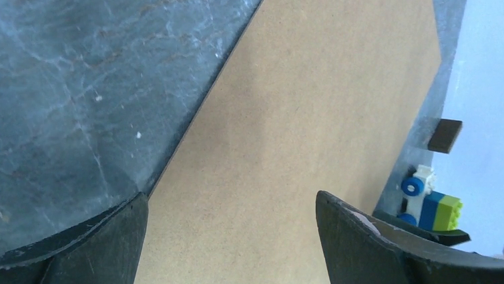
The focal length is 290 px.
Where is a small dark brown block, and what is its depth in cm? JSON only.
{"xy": [445, 135], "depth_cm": 46.7}
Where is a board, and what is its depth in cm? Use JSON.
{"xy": [295, 133], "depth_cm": 22.8}
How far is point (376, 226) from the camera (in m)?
0.094
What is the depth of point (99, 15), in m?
0.120
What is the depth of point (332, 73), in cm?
24.1
